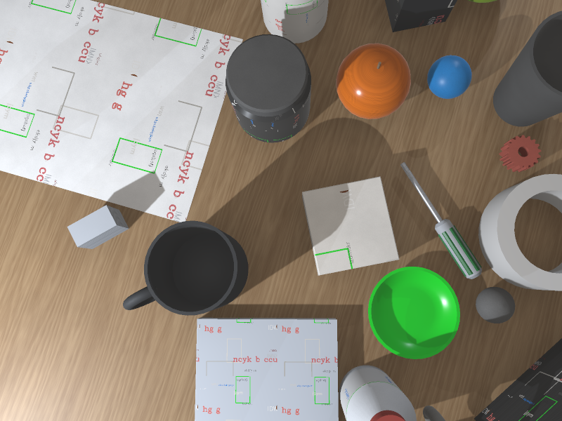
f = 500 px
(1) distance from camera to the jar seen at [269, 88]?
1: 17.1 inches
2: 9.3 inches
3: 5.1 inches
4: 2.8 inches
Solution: 1
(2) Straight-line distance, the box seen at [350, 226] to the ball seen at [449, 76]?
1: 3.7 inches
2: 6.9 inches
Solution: 2
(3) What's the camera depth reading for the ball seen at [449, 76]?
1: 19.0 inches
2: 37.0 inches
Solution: 1
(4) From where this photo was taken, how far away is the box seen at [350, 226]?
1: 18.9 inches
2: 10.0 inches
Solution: 1
